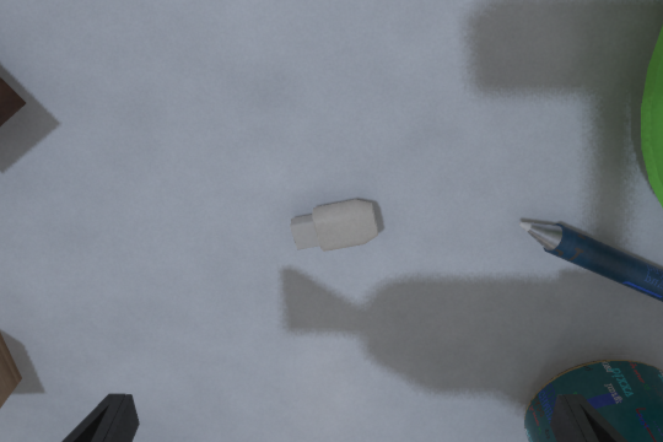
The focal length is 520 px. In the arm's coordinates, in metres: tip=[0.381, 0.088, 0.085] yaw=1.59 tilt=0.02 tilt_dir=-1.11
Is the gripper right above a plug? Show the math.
Plug: pixel (335, 226)
Spot straight below the gripper: (347, 244)
Offset right in the image ~ -0.004 m
Offset up in the image ~ 0.008 m
Image right, in the arm's axes = (cos(yaw), sin(yaw)) = (cos(1.59), sin(1.59)) = (-0.019, 1.000)
Image up, in the arm's axes = (-sin(yaw), cos(yaw)) = (-1.000, -0.019)
Move = offset right * image right + offset up * image up = -0.004 * (-0.019, 1.000) + 0.008 * (-1.000, -0.019) = (-0.008, -0.004) m
Goal = tip + move = (0.381, 0.088) + (-0.008, -0.004) = (0.373, 0.084) m
Length of the move = sqrt((-0.008)**2 + (-0.004)**2) = 0.009 m
Lined up (within 0.02 m)? 0.009 < 0.02, so yes
